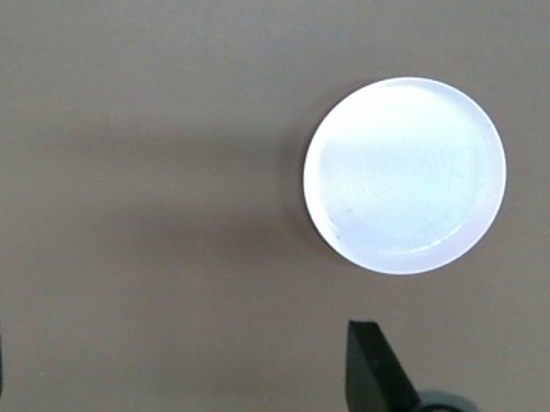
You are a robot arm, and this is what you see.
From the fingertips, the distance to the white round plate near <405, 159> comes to 431 mm.
